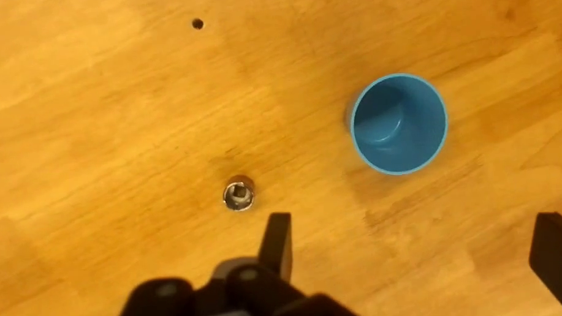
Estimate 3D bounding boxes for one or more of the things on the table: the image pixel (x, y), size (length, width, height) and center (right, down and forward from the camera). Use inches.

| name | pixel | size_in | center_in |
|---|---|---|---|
| silver metal socket | [238, 195] | [1.1, 1.0, 0.7] | [-1.5, 1.2, 16.1] |
| blue plastic cup | [398, 124] | [2.9, 2.6, 2.8] | [3.7, -1.3, 14.7] |

